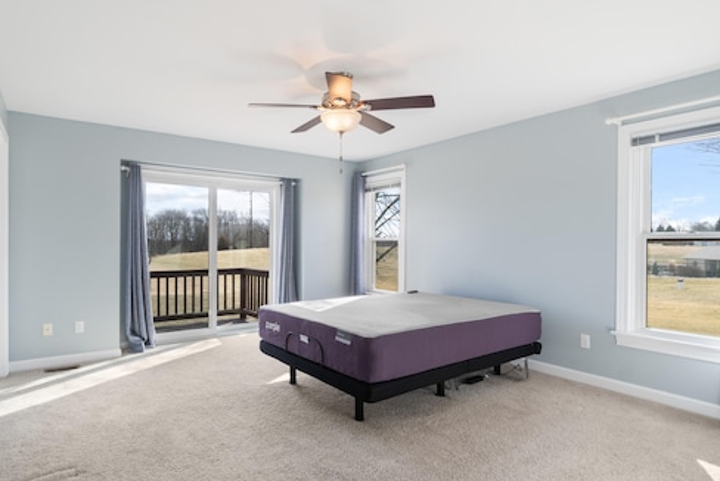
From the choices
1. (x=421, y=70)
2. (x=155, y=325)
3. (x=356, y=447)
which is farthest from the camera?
(x=155, y=325)

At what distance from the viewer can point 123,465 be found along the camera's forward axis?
2254mm

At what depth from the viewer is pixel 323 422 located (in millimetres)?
2886

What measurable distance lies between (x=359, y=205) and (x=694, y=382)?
403 cm

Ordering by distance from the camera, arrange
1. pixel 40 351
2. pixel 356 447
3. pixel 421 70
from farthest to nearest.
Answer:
pixel 40 351 → pixel 421 70 → pixel 356 447

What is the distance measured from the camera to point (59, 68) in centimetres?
291

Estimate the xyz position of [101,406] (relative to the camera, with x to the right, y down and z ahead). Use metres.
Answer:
(-1.90, 1.22, 3.01)

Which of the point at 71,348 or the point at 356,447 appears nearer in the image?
the point at 356,447

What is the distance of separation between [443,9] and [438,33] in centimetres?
25

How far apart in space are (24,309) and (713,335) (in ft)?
18.8

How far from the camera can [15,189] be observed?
12.3 feet

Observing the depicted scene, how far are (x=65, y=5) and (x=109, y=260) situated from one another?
9.11 ft

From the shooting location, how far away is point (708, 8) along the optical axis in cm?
241

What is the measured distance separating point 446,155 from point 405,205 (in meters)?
0.84

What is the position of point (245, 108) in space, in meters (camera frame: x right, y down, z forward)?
(-1.04, -1.19, 3.84)

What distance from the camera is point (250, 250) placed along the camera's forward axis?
569 centimetres

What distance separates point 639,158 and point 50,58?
4.45 meters

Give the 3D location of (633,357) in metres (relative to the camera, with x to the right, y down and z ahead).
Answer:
(2.18, 0.94, 3.61)

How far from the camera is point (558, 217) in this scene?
13.4ft

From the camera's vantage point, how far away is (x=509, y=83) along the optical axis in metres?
3.41

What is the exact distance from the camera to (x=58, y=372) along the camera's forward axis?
373cm

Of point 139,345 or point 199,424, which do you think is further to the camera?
point 139,345

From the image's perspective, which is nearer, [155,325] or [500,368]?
[500,368]
